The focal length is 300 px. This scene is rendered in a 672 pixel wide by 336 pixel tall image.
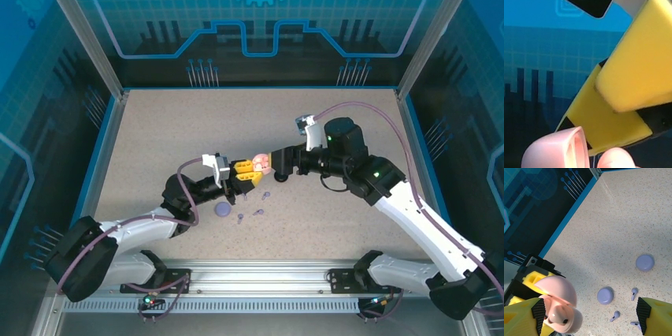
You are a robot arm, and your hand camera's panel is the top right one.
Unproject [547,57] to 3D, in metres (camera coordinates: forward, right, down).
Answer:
(0.788, -0.103, -0.066)

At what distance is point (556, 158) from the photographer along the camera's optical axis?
78 millimetres

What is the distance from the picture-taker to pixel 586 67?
75.0 centimetres

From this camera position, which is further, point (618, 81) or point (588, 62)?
point (588, 62)

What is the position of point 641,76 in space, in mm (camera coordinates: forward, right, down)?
(99, 18, -2)

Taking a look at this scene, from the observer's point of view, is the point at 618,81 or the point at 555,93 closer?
the point at 618,81

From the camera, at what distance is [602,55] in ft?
2.41

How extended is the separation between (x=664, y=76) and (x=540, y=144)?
4.5 cm

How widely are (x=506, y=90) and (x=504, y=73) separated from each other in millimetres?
45

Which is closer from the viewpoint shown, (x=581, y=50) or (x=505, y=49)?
(x=581, y=50)

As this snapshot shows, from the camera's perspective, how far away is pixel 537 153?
0.267 feet

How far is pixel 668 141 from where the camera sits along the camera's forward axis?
2.242 ft

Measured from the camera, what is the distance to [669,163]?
2.245 feet

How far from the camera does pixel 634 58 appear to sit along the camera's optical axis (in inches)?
3.90

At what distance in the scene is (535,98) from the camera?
809 mm

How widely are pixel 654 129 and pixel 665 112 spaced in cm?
1.5

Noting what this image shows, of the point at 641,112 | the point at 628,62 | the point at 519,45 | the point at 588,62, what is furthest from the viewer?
the point at 519,45

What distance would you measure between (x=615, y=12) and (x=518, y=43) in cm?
27.0

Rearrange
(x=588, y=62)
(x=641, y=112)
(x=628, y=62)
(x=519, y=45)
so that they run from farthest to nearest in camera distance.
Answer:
(x=519, y=45), (x=588, y=62), (x=641, y=112), (x=628, y=62)

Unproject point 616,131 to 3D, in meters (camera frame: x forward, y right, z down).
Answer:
(0.173, 0.017, 0.028)

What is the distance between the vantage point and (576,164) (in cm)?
8.3

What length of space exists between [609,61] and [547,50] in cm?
69.5
